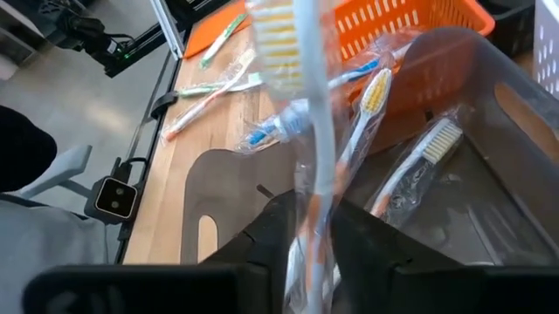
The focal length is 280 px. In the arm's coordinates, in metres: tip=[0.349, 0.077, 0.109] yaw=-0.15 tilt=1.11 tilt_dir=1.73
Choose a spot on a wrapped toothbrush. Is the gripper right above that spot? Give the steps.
Wrapped toothbrush: pixel (321, 133)
Spot straight below the gripper: (384, 274)
Gap right in the image ≈ 0.018 m, after correcting for the viewing angle (in raw pixels, the point is left of the landing spot)
Gap up in the image ≈ 0.011 m
Image right, in the arm's axes = (cos(yaw), sin(yaw)) = (cos(-0.15), sin(-0.15)) = (0.989, -0.149)
Image up, in the arm's axes = (-sin(yaw), cos(yaw)) = (0.149, 0.989)
Move = gap right × image right + gap up × image up = 0.018 × (0.989, -0.149) + 0.011 × (0.149, 0.989) = (0.019, 0.008) m
New position = tip + move = (0.349, 0.077) + (0.019, 0.008) = (0.368, 0.085) m
Length of the move = √(0.019² + 0.008²) = 0.021 m
Lined up (within 0.02 m)? 0.021 ≥ 0.02, so no
